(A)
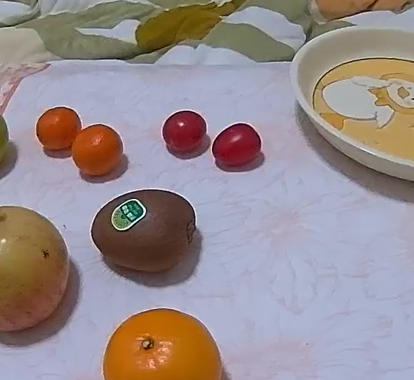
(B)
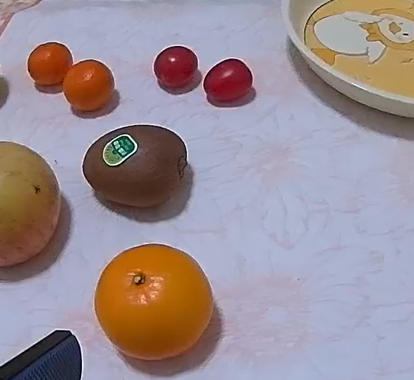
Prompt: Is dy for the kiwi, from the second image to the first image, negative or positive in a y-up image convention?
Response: negative

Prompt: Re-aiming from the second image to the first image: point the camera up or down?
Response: up

